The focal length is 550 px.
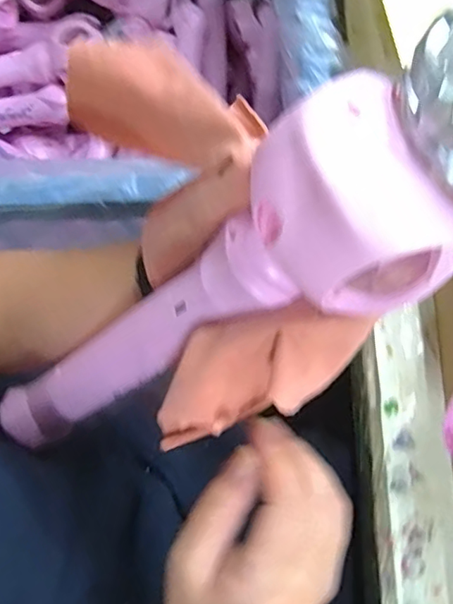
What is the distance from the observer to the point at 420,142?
0.168 metres

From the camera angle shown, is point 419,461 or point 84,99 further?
point 419,461

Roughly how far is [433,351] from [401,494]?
103 millimetres

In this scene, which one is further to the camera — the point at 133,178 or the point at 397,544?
the point at 133,178

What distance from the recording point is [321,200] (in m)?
0.168

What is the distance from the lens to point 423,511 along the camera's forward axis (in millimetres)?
368

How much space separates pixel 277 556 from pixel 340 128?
0.570 feet

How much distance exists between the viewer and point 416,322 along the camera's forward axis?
395 millimetres

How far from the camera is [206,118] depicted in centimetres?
23.2

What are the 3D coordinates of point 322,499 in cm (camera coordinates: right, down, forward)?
(4.4, 8.9, 24.7)

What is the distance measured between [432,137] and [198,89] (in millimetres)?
115

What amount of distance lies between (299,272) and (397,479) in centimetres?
24.6

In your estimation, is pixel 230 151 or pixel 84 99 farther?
pixel 84 99

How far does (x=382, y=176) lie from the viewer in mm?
168

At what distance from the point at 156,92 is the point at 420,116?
0.416 feet

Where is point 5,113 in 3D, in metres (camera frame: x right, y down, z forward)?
(-0.288, -0.249, 0.743)

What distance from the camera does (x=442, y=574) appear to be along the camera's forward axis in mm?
359

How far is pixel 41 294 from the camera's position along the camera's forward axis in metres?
0.349

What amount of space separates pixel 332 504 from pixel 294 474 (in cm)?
2.5

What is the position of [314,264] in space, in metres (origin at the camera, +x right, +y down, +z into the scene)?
(0.031, -0.013, 0.185)

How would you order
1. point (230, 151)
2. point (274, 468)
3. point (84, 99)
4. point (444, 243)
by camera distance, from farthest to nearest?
point (84, 99) > point (274, 468) > point (230, 151) > point (444, 243)

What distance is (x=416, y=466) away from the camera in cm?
37.7

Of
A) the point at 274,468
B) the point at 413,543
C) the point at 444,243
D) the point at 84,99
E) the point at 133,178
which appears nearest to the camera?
the point at 444,243
